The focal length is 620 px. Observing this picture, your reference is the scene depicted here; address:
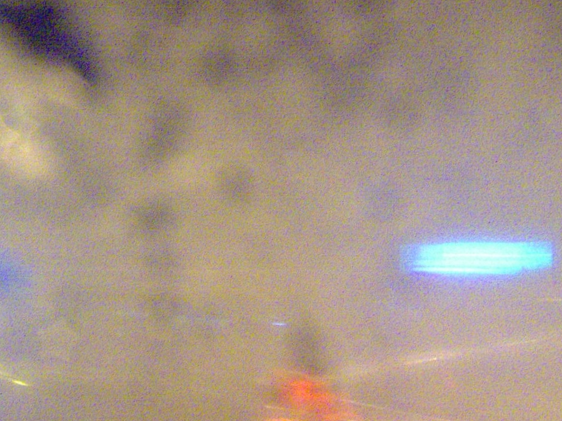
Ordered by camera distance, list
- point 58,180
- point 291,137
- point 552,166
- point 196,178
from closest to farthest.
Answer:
point 552,166
point 291,137
point 196,178
point 58,180

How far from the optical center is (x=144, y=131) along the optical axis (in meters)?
8.87

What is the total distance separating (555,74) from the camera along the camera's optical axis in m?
5.95

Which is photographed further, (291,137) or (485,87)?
(291,137)

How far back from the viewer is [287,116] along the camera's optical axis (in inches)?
297

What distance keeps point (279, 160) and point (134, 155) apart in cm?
256

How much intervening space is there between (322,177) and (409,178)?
103cm

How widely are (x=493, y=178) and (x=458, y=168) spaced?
14.3 inches

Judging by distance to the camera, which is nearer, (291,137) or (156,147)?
(291,137)

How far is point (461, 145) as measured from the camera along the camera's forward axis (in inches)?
252

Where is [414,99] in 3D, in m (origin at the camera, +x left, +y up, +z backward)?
(-1.34, 1.10, -6.71)

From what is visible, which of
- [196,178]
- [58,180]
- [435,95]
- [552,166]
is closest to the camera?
[552,166]

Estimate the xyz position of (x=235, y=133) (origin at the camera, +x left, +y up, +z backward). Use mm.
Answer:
(588, 938, -7937)

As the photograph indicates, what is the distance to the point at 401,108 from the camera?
6.73 m

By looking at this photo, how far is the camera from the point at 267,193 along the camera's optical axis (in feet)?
25.2

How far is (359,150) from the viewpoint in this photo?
7034 millimetres

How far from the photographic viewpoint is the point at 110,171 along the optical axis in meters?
9.33

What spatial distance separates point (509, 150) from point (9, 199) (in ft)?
27.6

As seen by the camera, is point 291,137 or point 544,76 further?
point 291,137

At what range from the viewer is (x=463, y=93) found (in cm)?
639

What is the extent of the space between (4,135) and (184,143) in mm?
4343

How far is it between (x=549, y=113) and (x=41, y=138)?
761 centimetres

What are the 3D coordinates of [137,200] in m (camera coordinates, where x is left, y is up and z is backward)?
(2.11, 0.15, -8.97)
